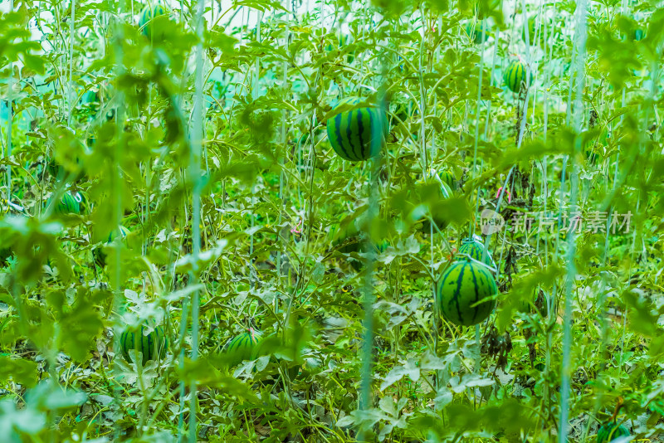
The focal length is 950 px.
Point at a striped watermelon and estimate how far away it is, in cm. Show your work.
Position in the image: (466, 293)
Edges: (461, 324), (471, 260)
Apparent size = √((471 - 461)² + (324 - 260)²) = 65 px
Physical size ≈ 19.5 cm
Distance from the camera = focal length · physical size / apparent size = 950 · 19.5 / 65 = 285.0 cm
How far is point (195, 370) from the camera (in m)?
2.349
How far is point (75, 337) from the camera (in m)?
2.346
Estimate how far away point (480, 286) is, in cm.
284.4
